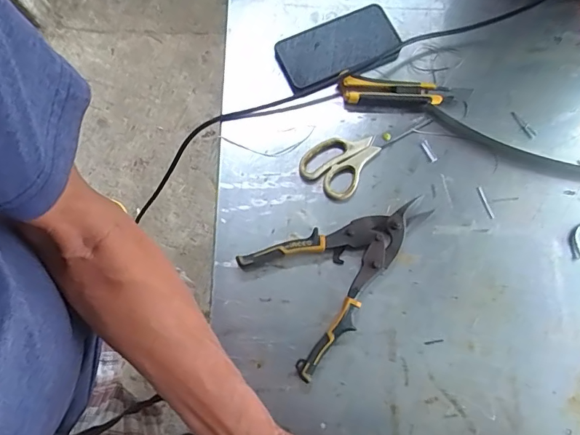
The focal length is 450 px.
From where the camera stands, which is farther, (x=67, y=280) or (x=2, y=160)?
(x=67, y=280)

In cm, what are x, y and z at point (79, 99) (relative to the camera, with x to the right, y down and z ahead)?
(-14.1, -7.9, 29.7)

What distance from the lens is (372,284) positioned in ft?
1.750

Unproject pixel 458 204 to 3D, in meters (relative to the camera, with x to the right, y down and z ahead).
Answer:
(0.214, -0.016, 0.564)

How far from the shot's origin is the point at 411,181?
569 millimetres

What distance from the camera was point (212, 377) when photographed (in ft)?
1.147

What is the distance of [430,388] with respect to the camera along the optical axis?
507 millimetres

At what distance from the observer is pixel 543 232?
0.558 meters

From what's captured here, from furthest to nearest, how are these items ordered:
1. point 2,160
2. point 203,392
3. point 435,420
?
point 435,420 > point 203,392 > point 2,160

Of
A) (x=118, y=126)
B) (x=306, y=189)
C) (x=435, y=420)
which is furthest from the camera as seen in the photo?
(x=118, y=126)

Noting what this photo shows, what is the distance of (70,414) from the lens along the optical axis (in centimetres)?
41.4

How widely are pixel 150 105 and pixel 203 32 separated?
0.322 m

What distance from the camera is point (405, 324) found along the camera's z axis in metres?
0.526

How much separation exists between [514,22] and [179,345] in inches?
23.66

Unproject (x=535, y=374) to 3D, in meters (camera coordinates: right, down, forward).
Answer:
(0.282, 0.181, 0.512)

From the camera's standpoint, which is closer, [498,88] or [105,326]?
[105,326]

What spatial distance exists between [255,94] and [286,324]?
315mm

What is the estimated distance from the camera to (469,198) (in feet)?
1.860

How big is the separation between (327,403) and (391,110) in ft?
1.232

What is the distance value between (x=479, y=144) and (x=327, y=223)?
8.92 inches

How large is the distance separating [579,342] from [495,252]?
13.7 cm

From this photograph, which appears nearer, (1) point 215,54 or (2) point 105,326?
(2) point 105,326

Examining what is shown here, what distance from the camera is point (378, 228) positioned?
537 mm
